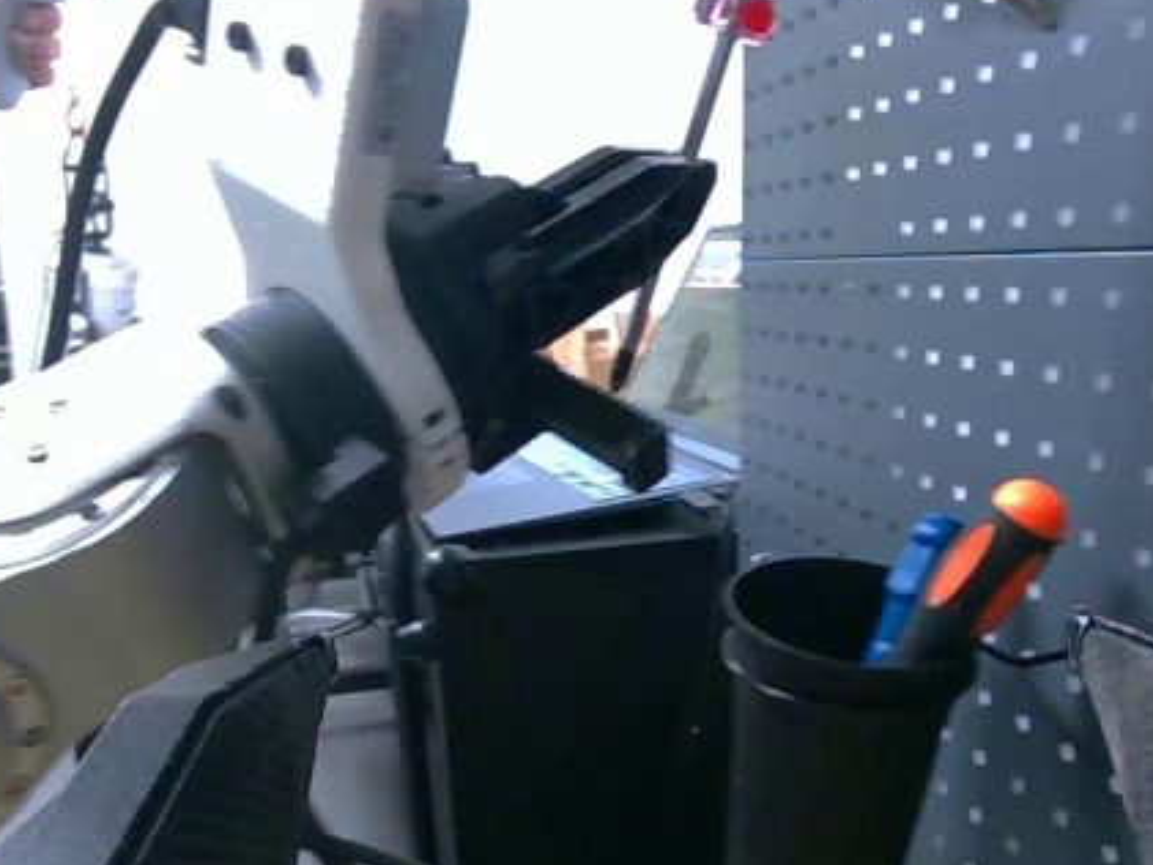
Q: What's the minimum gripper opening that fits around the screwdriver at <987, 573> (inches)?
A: 1.1 inches
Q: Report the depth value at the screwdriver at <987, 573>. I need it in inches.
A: 13.6 inches
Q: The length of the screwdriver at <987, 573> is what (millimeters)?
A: 69 millimeters
